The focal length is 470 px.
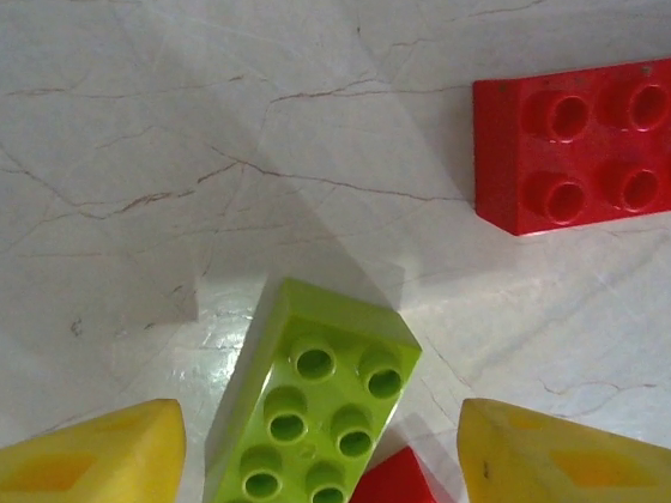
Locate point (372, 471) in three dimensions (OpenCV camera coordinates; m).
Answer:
(0.010, 0.063, 0.135)

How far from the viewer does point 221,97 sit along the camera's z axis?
0.319ft

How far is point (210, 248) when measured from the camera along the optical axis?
107 millimetres

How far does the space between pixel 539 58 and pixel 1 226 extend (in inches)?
4.89

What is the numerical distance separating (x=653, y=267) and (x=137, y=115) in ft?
0.446

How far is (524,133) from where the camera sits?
3.63 inches

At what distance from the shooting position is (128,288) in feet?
0.351

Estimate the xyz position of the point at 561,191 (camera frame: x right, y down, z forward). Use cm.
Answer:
(4.6, -1.2, 9.6)

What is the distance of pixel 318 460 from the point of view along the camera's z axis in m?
0.108

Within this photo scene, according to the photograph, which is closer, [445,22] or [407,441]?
[445,22]

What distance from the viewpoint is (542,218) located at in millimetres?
97

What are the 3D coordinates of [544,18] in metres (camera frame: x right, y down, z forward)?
(0.046, -0.051, 0.104)

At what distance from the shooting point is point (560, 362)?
135 mm

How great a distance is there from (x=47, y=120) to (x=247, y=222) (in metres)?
0.046

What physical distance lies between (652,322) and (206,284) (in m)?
0.124

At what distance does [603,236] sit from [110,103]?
0.401 ft

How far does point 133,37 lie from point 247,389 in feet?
0.265

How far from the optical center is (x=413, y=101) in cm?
10.5

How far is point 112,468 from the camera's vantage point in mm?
63

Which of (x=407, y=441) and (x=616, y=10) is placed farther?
(x=407, y=441)
